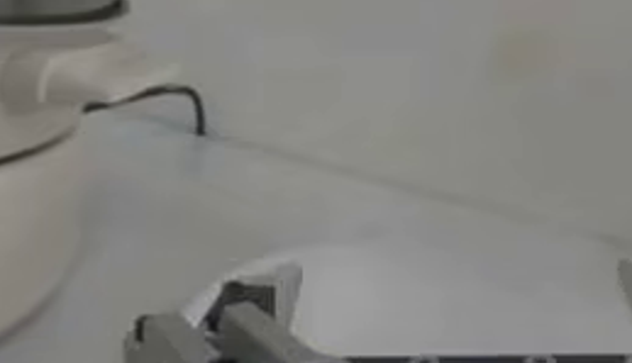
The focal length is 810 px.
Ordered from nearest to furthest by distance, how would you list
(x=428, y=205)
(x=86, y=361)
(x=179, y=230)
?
(x=86, y=361), (x=179, y=230), (x=428, y=205)

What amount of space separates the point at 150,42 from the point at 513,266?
1.238 feet

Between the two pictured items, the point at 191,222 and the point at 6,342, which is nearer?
the point at 6,342

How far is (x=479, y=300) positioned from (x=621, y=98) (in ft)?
0.922

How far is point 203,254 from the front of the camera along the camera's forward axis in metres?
0.506

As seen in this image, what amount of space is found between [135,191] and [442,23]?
0.968 feet

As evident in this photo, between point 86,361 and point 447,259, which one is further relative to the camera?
point 447,259

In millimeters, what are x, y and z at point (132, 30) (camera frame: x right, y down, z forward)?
(-160, -136, 734)

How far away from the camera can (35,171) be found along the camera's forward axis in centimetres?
35.1

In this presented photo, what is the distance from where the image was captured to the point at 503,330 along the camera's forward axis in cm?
47.3

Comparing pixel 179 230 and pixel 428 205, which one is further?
pixel 428 205

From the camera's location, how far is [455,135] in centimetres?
71.0

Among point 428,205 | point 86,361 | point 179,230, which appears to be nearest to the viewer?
point 86,361

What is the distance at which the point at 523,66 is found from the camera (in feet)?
2.253

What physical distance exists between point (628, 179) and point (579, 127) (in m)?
0.065

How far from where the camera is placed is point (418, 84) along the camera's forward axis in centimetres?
70.5

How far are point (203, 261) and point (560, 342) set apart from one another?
0.708ft

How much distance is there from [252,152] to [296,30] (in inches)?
4.47

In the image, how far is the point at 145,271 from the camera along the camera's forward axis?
1.550 feet

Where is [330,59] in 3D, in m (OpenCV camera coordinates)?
(0.014, -0.109, 0.713)

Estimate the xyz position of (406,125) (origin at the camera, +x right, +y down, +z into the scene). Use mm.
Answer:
(82, -51, 714)

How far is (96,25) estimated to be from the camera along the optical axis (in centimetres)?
34.5

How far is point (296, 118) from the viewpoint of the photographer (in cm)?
73.0
